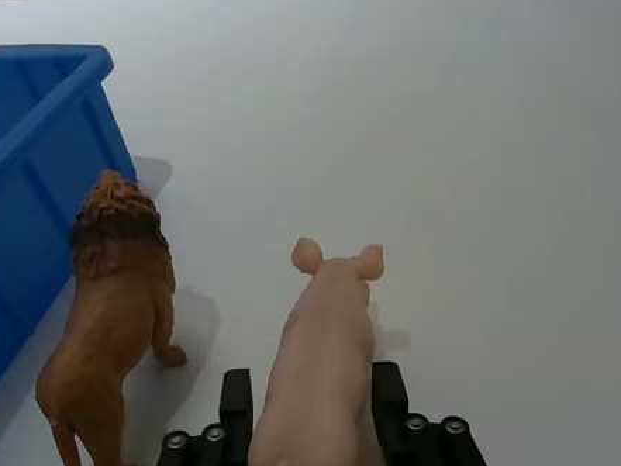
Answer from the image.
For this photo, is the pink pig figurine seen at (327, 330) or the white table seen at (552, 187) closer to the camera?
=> the pink pig figurine
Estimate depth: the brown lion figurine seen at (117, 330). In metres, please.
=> ~0.169 metres
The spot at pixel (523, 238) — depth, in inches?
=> ~9.3 inches
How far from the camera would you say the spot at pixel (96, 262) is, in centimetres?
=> ~17.5 centimetres
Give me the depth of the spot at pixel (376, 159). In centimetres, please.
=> ~28.8 centimetres
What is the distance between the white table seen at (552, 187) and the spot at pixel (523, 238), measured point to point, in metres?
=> ~0.036 metres
